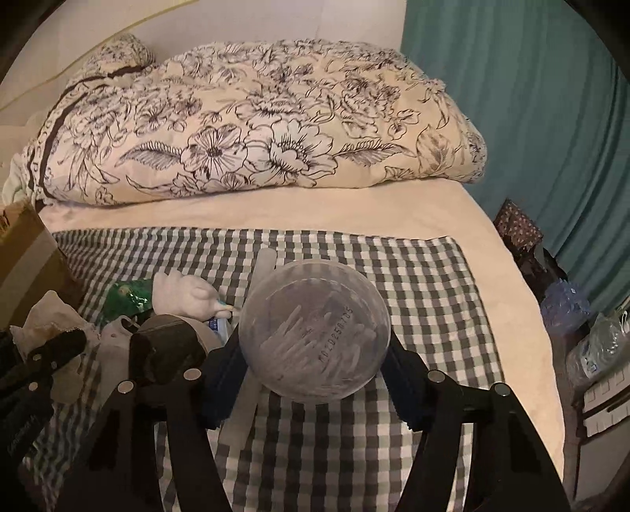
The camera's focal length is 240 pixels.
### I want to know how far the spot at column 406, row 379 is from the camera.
74 millimeters.

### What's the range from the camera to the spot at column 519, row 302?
230 millimeters.

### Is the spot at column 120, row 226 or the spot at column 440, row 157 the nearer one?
The spot at column 120, row 226.

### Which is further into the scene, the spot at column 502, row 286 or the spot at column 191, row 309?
The spot at column 502, row 286.

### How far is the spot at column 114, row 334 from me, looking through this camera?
156 millimeters.

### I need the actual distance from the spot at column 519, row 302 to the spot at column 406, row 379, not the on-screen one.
281 millimeters.

